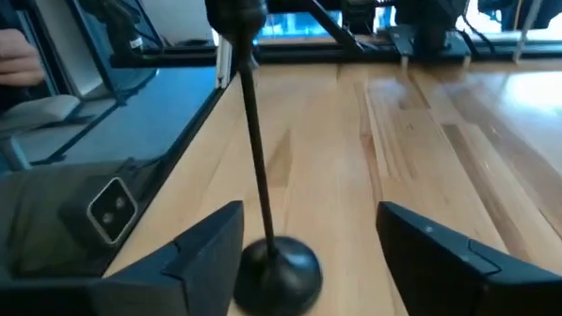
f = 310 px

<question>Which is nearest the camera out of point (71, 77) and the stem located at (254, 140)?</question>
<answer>The closer one is the stem located at (254, 140).</answer>
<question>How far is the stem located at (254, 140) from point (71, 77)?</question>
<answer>Around 288.4 cm.</answer>
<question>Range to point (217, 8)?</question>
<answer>Depth: 11.6 cm.</answer>
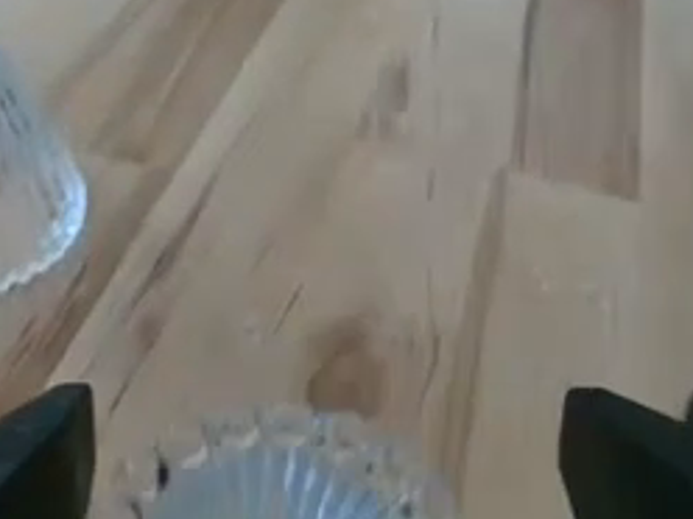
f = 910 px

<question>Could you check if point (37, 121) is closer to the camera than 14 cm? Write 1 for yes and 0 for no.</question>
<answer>0</answer>
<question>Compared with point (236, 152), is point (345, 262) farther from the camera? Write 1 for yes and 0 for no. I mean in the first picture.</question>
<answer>0</answer>
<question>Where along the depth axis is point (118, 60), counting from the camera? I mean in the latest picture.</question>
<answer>It's roughly 30.9 cm from the lens.</answer>
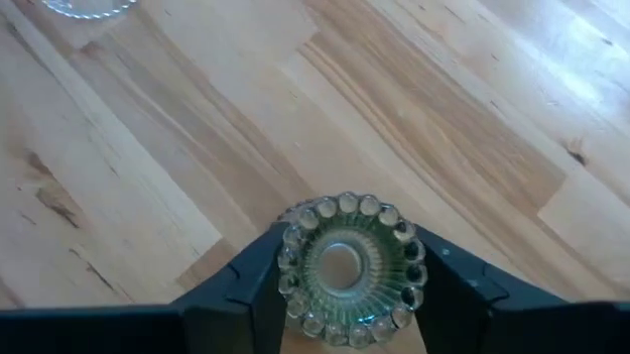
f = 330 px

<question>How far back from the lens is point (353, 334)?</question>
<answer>About 8.7 cm.</answer>
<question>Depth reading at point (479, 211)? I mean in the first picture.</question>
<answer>26.5 cm from the camera.</answer>
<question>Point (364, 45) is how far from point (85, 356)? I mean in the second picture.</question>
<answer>approx 17.3 cm</answer>
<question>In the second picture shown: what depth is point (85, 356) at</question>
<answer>Its depth is about 21.4 cm.</answer>
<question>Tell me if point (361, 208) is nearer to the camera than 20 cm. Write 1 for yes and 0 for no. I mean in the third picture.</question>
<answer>1</answer>
